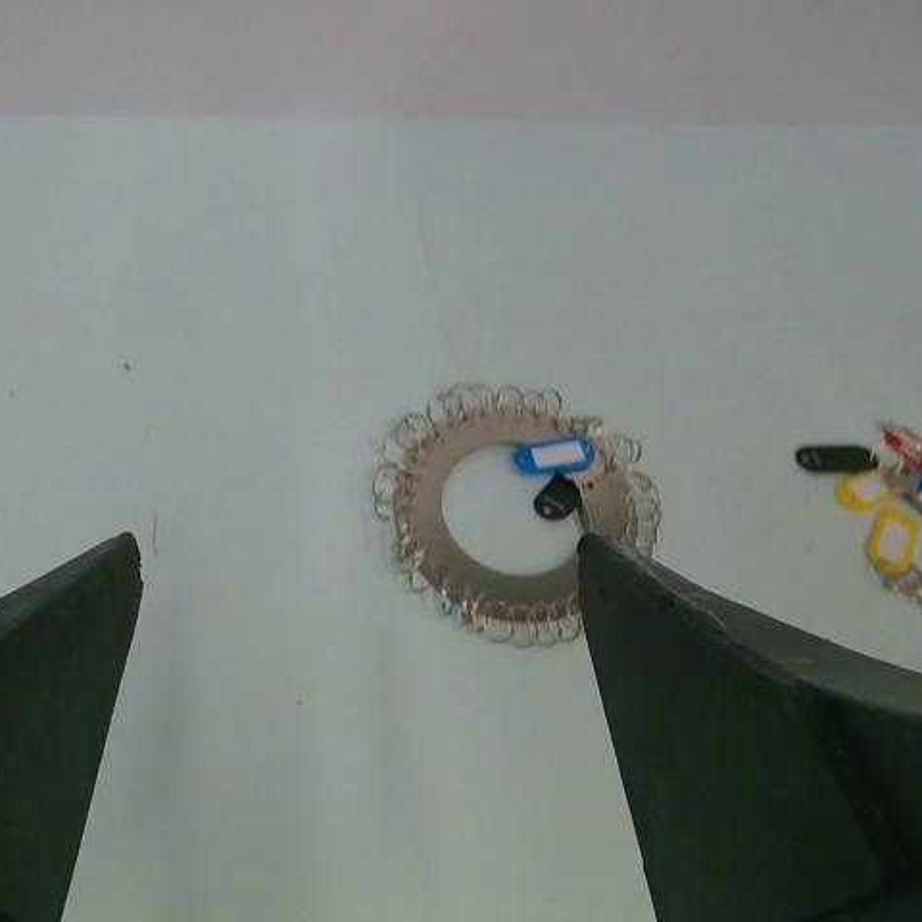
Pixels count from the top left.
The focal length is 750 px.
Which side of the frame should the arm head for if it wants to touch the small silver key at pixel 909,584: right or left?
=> Right.
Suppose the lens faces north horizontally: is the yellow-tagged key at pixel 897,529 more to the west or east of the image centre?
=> East.
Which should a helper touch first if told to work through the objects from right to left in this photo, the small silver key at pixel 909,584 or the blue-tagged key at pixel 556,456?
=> The small silver key.
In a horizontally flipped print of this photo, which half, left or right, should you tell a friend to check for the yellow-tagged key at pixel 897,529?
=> Left.
